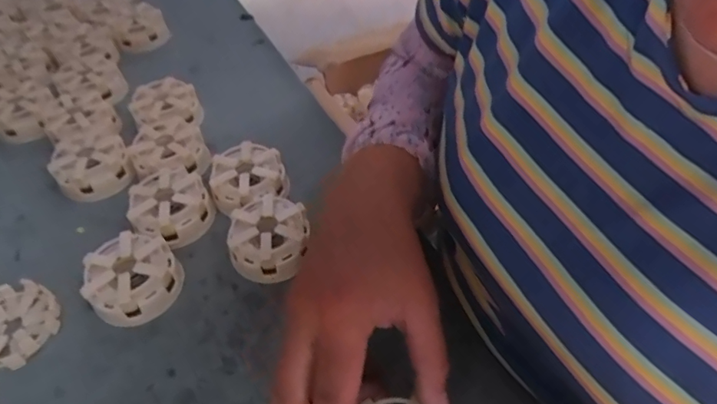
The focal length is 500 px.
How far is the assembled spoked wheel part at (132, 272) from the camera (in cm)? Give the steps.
Endpoints: (83, 277), (184, 277)
Real size ≈ 7.6 cm
Size in the image = 184 − 83 = 101 px
Distance from the camera = focal length × real size / size in the image = 500 × 7.6 / 101 = 37.6 cm
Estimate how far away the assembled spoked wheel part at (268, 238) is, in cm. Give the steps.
Endpoints: (268, 194), (268, 284)
Real size ≈ 7.1 cm
Size in the image = 284 − 194 = 90 px
Distance from the camera = focal length × real size / size in the image = 500 × 7.1 / 90 = 39.4 cm
